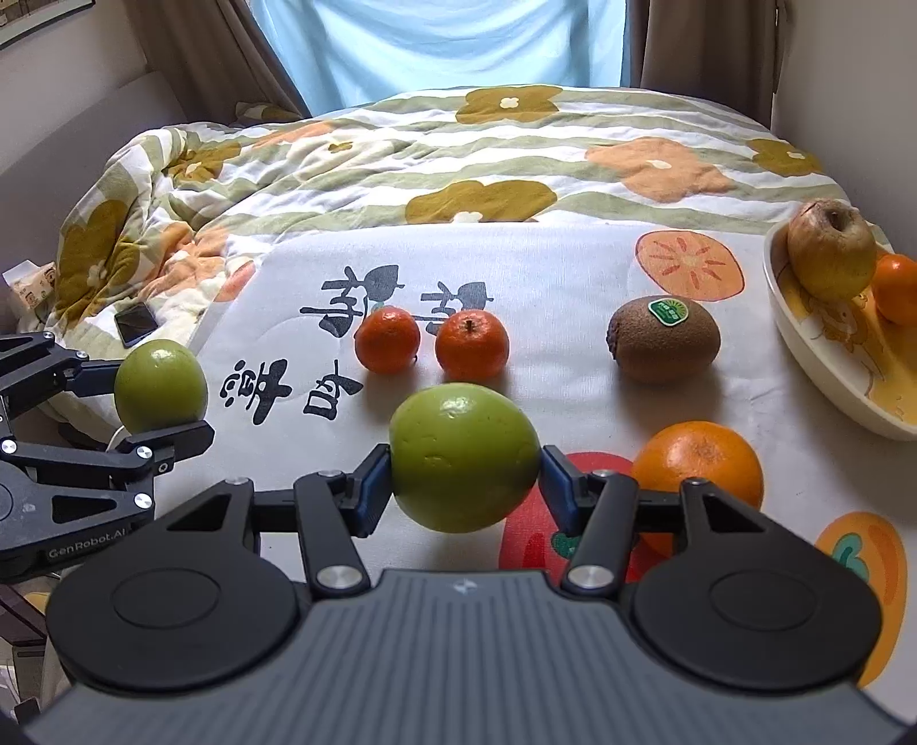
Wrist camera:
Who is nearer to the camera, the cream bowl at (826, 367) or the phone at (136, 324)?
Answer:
the cream bowl
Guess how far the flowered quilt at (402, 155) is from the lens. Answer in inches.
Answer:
approximately 34.5 inches
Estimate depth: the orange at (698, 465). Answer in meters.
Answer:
approximately 0.137 meters
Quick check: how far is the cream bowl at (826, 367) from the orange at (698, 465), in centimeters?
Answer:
approximately 10.7 centimeters
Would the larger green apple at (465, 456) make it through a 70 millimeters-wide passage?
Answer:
yes
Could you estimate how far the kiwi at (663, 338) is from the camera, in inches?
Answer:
approximately 7.5 inches
